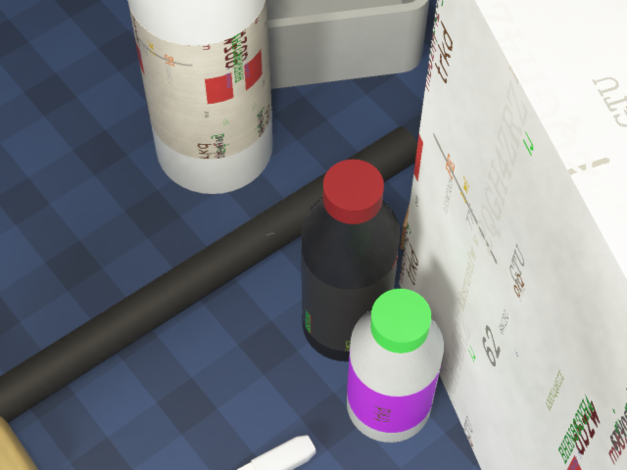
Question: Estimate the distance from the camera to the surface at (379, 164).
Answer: 79.2 centimetres

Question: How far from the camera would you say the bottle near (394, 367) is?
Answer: 65.0 centimetres

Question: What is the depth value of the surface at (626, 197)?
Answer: 45.7 centimetres

